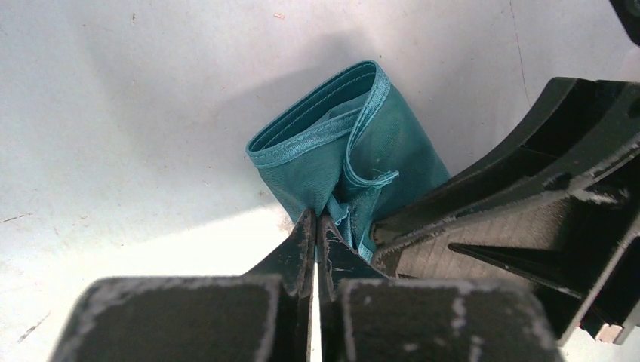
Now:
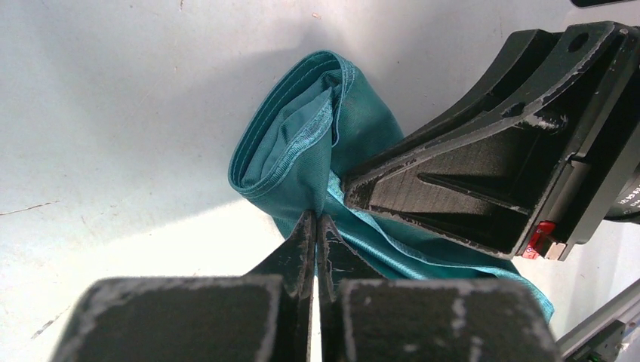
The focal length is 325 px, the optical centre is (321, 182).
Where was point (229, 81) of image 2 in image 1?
[189, 89]
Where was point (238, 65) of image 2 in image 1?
[197, 73]
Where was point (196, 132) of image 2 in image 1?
[159, 143]
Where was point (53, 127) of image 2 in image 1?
[20, 145]
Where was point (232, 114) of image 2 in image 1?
[195, 123]
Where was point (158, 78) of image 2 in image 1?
[117, 92]
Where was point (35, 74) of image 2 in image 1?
[0, 96]
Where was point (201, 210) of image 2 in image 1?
[171, 220]
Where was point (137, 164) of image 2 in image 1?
[103, 177]
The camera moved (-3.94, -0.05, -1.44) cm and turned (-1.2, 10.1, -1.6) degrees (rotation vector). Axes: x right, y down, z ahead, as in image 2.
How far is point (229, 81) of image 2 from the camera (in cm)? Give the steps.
Same point in image 1: (189, 89)
Lens distortion: small
With the camera's turn undone = (189, 89) rotated by (1.2, -10.1, 1.6) degrees = (118, 67)
Parallax in x = 118 − 229 = -111 px
Pixels from centre = 118 − 321 = -203 px
Depth = (focal length × move right − pixels from centre × move ahead) / parallax = (325 × (-3.94) − (-203) × (-1.44)) / (-111) = (-1280.5 − 292.32) / (-111) = -1572.82 / (-111) = 14.2 cm
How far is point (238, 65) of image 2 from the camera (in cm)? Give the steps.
Same point in image 1: (197, 73)
Lens distortion: small
With the camera's turn undone = (197, 73) rotated by (1.2, -10.1, 1.6) degrees = (128, 51)
Parallax in x = 128 − 238 = -110 px
Pixels from centre = 128 − 321 = -193 px
Depth = (focal length × move right − pixels from centre × move ahead) / parallax = (325 × (-3.94) − (-193) × (-1.44)) / (-110) = (-1280.5 − 277.92) / (-110) = -1558.42 / (-110) = 14.2 cm
